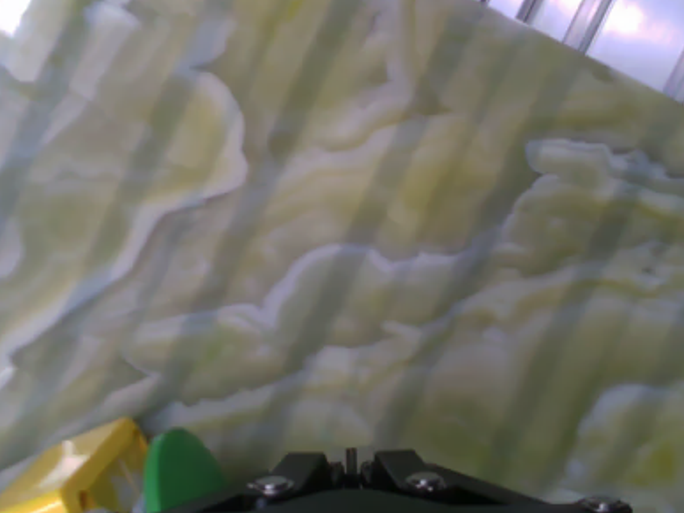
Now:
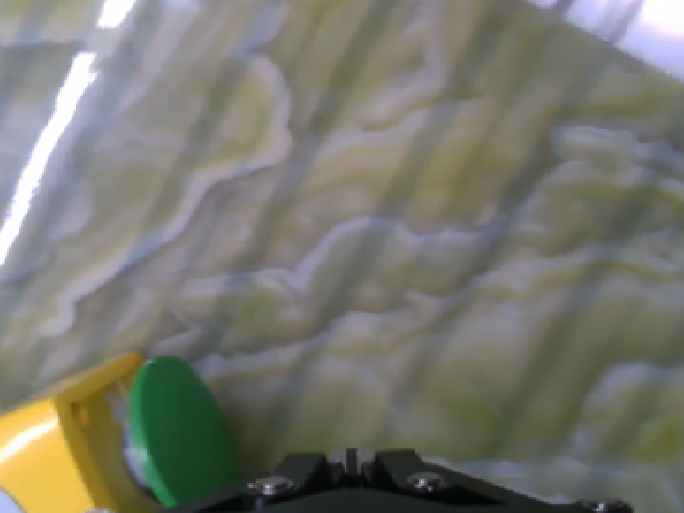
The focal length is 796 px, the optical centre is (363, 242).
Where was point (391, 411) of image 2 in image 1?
out of view
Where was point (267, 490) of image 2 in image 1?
on the gripper
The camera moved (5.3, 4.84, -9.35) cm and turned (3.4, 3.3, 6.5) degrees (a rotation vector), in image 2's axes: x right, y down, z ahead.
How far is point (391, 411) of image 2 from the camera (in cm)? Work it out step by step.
In image 1: out of view, so can't triangulate
Depth ~ 38.3 cm
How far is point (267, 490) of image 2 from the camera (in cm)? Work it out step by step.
In image 1: it moves with the camera, so can't triangulate
Depth ~ 12.9 cm
